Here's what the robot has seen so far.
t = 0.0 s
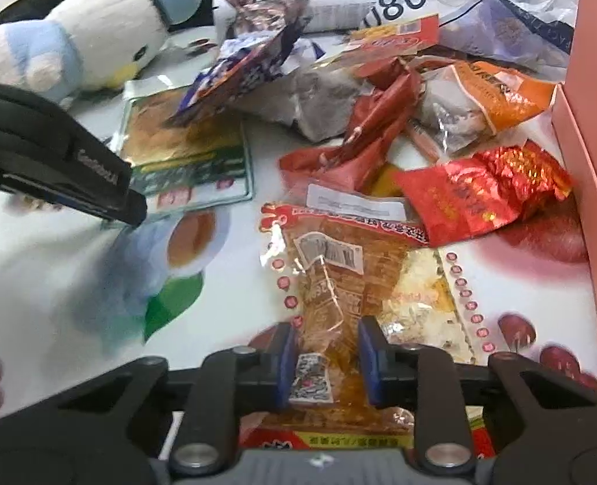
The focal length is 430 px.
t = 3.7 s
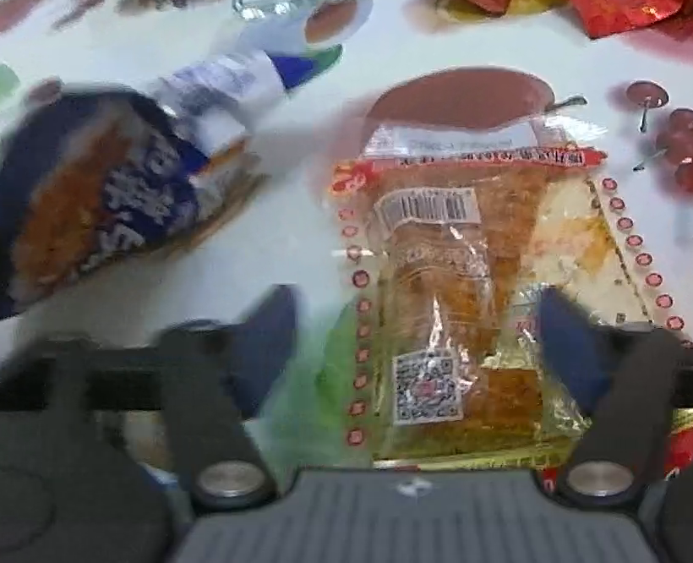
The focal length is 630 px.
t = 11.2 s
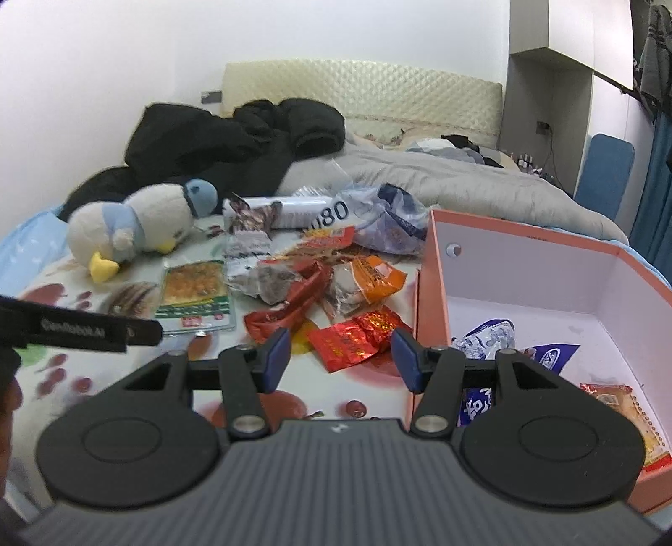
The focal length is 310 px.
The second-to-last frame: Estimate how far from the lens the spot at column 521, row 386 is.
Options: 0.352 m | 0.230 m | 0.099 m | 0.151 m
0.151 m

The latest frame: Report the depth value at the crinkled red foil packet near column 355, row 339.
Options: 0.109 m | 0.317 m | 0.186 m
0.317 m

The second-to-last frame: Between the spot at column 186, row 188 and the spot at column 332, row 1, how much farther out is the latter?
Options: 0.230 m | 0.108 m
0.108 m

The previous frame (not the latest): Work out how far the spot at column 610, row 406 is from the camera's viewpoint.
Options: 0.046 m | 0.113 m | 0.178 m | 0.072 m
0.072 m

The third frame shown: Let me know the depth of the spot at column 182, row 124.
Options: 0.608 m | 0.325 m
0.608 m

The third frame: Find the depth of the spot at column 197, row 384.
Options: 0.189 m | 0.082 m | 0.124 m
0.082 m

